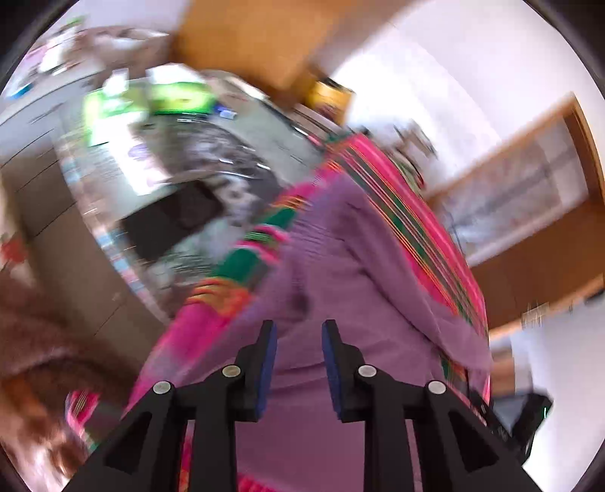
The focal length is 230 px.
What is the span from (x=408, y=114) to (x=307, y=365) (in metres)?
1.417

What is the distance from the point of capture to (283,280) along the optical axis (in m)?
0.199

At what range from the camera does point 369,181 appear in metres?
0.401

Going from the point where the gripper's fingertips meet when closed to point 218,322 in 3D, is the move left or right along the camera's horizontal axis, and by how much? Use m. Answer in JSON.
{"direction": "left", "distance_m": 0.060}

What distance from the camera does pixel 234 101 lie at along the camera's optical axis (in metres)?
0.490

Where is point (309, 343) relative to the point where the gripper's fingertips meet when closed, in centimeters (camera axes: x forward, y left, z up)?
(4.5, -0.8, -2.7)

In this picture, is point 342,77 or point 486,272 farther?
point 486,272

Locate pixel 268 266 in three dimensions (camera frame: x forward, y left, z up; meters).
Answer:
(0.205, 0.028, 0.000)

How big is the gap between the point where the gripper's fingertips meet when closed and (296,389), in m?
0.064

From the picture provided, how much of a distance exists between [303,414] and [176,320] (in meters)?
0.123

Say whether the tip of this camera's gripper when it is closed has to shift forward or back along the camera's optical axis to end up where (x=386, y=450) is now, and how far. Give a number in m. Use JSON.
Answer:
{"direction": "back", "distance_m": 0.089}

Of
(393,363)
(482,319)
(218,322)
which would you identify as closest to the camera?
(218,322)

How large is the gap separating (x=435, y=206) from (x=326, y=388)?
5.945 ft

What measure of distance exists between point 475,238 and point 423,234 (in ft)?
5.263

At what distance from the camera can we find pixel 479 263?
1.571m

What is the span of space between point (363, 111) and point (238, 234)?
49.92 inches

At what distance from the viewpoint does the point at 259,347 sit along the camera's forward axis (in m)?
0.089

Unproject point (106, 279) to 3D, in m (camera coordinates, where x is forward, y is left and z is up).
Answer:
(0.596, 0.673, -0.049)

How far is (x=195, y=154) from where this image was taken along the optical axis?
35.3 centimetres

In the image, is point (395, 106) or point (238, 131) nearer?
point (238, 131)

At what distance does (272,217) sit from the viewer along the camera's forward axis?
243 mm

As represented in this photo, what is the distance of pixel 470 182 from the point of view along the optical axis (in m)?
1.288

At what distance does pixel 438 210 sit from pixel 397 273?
5.553ft

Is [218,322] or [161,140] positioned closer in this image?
[218,322]

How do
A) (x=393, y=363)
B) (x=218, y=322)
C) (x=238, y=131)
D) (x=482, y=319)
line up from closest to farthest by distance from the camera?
(x=218, y=322) → (x=393, y=363) → (x=238, y=131) → (x=482, y=319)

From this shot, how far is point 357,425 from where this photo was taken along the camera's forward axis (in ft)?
0.570

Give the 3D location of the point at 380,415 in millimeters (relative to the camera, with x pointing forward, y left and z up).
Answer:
(54, -23, -44)
